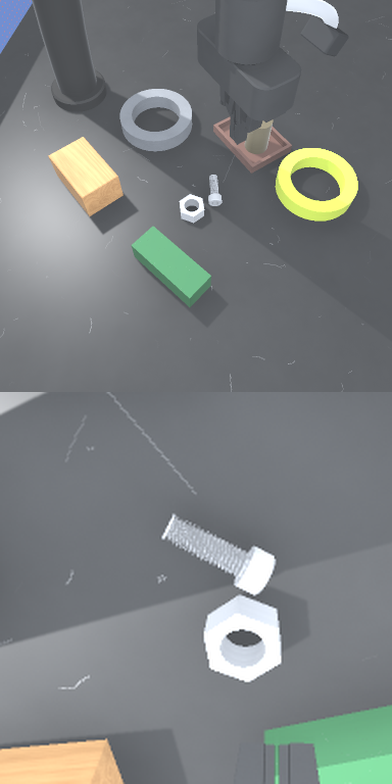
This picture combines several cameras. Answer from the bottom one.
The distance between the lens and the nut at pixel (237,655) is 26.3 cm.
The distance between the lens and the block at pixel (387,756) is 24.8 cm.
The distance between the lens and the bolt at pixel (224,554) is 23.4 cm.
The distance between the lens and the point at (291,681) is 27.6 cm.
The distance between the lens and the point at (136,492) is 24.0 cm.
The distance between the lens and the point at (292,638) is 26.4 cm.
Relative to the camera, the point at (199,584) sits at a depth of 25.7 cm.
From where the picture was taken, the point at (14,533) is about 25.7 cm away.
